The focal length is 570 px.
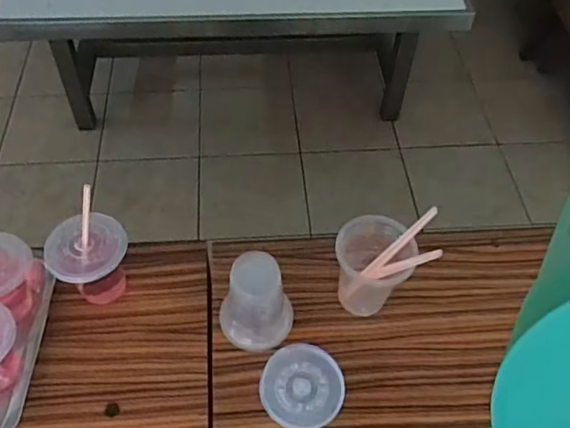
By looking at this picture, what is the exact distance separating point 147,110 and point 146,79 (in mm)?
126

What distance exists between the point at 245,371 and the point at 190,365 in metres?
0.066

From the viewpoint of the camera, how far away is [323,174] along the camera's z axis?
5.368 ft

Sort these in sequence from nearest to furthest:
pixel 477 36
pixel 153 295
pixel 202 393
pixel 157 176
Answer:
1. pixel 202 393
2. pixel 153 295
3. pixel 157 176
4. pixel 477 36

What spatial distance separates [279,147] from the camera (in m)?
1.701

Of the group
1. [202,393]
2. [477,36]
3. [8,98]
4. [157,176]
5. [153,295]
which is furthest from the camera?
[477,36]

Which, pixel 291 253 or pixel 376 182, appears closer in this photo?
pixel 291 253

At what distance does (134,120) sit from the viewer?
69.27 inches

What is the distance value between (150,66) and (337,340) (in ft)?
4.703

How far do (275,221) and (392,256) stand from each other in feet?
2.925

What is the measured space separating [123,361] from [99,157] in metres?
1.088

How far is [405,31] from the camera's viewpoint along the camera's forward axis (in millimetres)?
1534

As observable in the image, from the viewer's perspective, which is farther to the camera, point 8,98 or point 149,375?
point 8,98

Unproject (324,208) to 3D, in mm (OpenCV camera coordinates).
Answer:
(109, -16, 1594)

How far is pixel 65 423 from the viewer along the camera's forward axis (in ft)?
2.026

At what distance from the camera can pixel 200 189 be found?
1594 mm

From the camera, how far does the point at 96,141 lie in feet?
5.530

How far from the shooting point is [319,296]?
731 millimetres

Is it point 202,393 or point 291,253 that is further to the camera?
point 291,253

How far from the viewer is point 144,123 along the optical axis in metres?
1.746

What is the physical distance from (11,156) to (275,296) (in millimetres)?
1305

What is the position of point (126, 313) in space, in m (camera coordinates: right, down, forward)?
(-0.199, 0.124, 0.705)

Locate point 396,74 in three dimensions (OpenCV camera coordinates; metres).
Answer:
(0.313, -0.390, 1.613)
